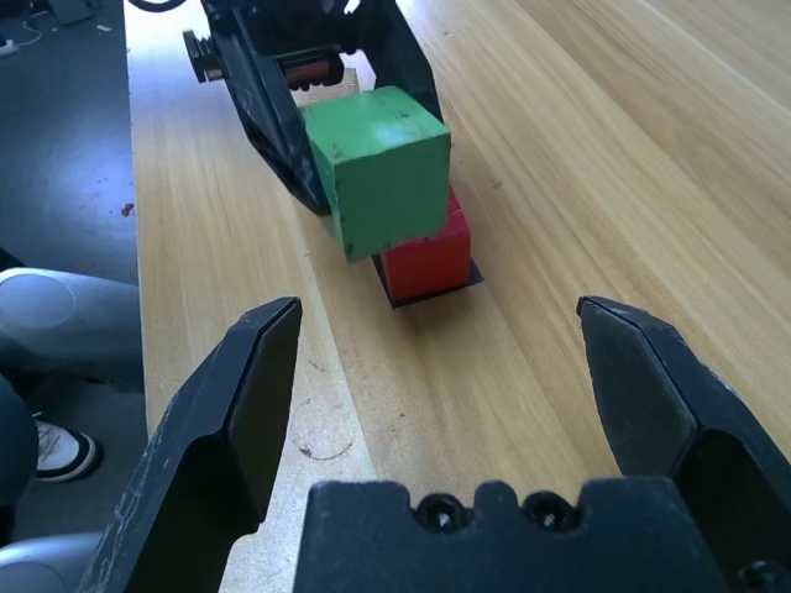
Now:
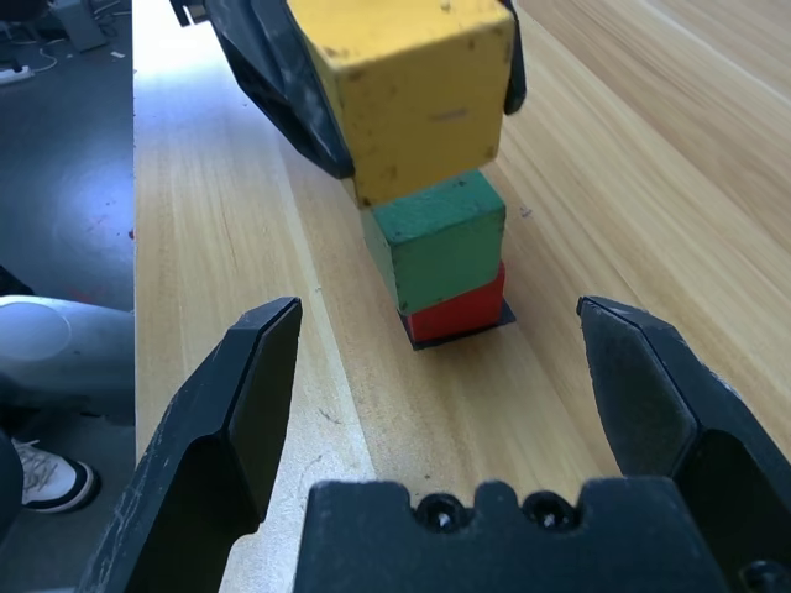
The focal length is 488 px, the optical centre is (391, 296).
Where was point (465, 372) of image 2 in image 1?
[437, 326]
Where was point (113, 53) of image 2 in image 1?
[98, 27]
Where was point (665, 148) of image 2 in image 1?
[628, 124]
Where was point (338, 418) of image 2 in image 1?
[323, 366]
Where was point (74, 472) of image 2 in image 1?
[77, 443]
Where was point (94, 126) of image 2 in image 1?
[83, 102]
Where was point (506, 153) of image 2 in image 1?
[478, 125]
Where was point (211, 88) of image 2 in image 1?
hidden
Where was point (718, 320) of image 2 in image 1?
[663, 279]
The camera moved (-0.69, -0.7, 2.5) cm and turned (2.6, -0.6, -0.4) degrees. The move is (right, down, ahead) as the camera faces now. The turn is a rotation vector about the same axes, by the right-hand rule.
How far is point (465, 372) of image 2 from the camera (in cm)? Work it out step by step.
In image 1: (437, 326)
Lens distortion: small
Corrected for the turn = (437, 326) rotated by (-2.6, 0.6, 0.4) degrees = (442, 349)
Shift in x = 442 − 465 = -23 px
Pixels from centre = 442 − 391 = 51 px
Depth = (focal length × move right − pixels from centre × move ahead) ÷ shift = (488 × (-0.69) − 51 × 2.5) ÷ (-23) = (-336.72 − 127.5) ÷ (-23) = -464.22 ÷ (-23) = 20.2 cm
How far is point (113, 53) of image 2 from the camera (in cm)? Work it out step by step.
In image 1: (98, 27)
Lens distortion: small
Corrected for the turn = (98, 27) rotated by (-2.6, 0.6, 0.4) degrees = (113, 55)
Shift in y = 55 − 53 = 2 px, too small to triangulate
Depth ≈ 196.5 cm
